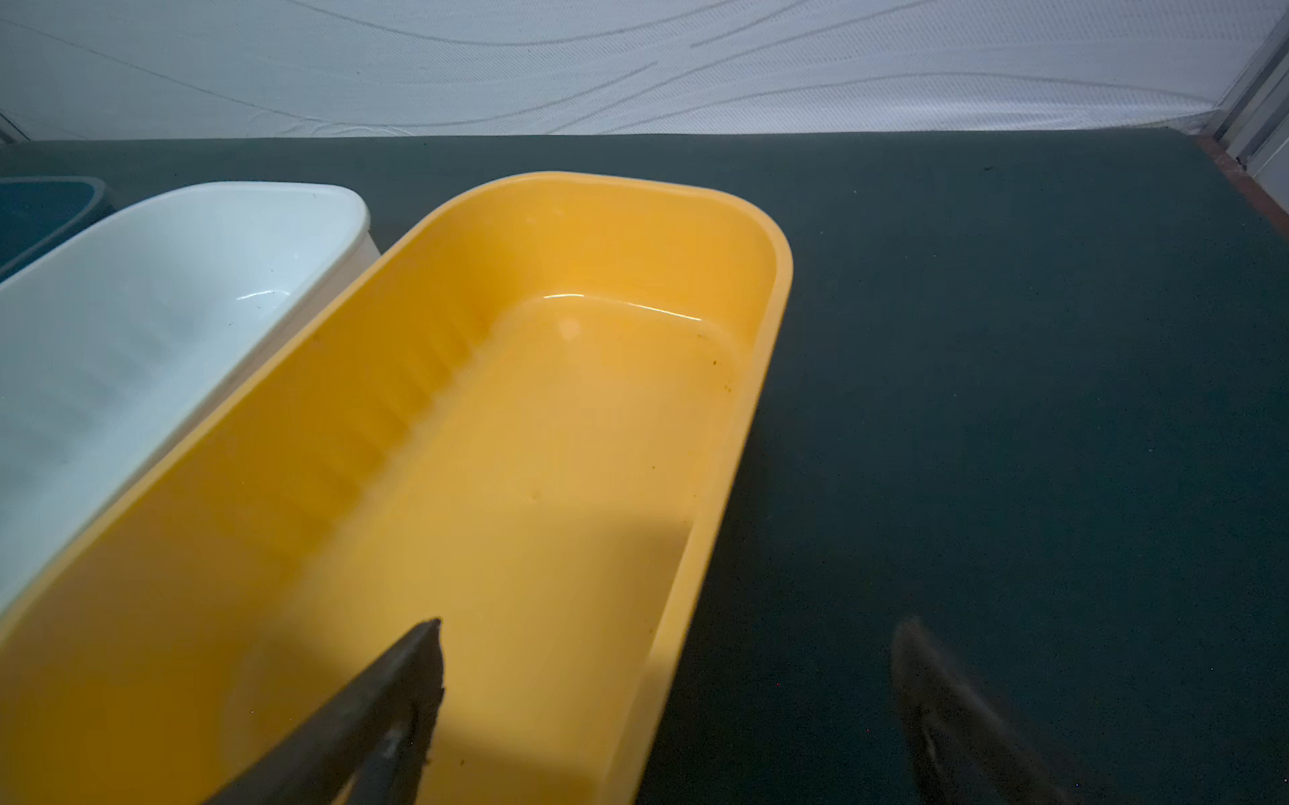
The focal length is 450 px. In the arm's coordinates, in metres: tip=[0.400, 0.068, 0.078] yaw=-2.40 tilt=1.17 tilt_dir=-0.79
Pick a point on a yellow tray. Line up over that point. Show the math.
Yellow tray: at (472, 459)
Spot straight below the gripper: (661, 645)
Error right in the image ≈ -0.091 m
Error up in the image ≈ 0.084 m
Image right, in the arm's axes = (cos(yaw), sin(yaw)) = (cos(-2.40), sin(-2.40)) = (-0.737, -0.675)
Image up, in the arm's axes = (-sin(yaw), cos(yaw)) = (0.675, -0.737)
Move = error right * image right + error up * image up = -0.091 * (-0.737, -0.675) + 0.084 * (0.675, -0.737) = (0.124, 0.000) m
Target = tip + move = (0.400, 0.068) + (0.124, 0.000) = (0.524, 0.068) m
Distance to move = sqrt(0.124^2 + 0.000^2) = 0.124 m
Lined up to begin with (within 0.02 m)? 0.124 >= 0.02, so no
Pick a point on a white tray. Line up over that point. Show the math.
White tray: at (145, 316)
Spot straight below the gripper: (661, 645)
Error right in the image ≈ -0.289 m
Error up in the image ≈ 0.167 m
Image right, in the arm's axes = (cos(yaw), sin(yaw)) = (cos(-2.40), sin(-2.40)) = (-0.737, -0.675)
Image up, in the arm's axes = (-sin(yaw), cos(yaw)) = (0.675, -0.737)
Move = error right * image right + error up * image up = -0.289 * (-0.737, -0.675) + 0.167 * (0.675, -0.737) = (0.326, 0.072) m
Target = tip + move = (0.400, 0.068) + (0.326, 0.072) = (0.726, 0.140) m
Distance to move = sqrt(0.326^2 + 0.072^2) = 0.334 m
Lined up to begin with (within 0.02 m)? 0.334 >= 0.02, so no
